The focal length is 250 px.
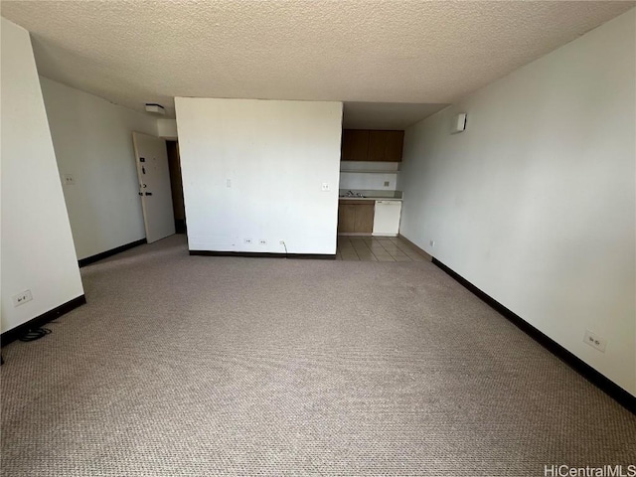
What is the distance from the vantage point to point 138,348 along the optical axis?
190 centimetres

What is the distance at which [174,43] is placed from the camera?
2.02 meters

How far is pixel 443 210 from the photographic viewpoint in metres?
3.73

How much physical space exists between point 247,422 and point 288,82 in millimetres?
3162

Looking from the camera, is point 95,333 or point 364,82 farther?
point 364,82

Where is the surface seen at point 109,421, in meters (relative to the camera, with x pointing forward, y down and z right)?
(1.33, 0.98, -1.11)

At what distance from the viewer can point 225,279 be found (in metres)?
3.18

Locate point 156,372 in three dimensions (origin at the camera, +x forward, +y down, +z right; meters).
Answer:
(1.68, 0.90, -1.09)

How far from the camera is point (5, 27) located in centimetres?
178

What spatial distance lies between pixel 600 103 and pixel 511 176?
2.68ft

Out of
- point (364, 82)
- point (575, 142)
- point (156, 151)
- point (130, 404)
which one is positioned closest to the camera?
point (130, 404)

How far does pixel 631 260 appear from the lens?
1.49 m

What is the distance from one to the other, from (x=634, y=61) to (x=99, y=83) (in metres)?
4.89

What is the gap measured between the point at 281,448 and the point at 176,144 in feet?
20.4

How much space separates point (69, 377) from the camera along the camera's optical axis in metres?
1.62

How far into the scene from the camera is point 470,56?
2.12 m

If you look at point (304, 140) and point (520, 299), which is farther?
point (304, 140)

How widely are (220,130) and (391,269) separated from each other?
322 centimetres

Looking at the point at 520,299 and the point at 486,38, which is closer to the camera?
the point at 486,38

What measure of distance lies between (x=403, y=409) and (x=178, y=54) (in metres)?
3.24

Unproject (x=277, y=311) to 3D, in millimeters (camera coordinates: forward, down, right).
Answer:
(2471, 723, -398)

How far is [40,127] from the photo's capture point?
2018mm

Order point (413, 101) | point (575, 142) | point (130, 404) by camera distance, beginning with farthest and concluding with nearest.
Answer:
point (413, 101)
point (575, 142)
point (130, 404)
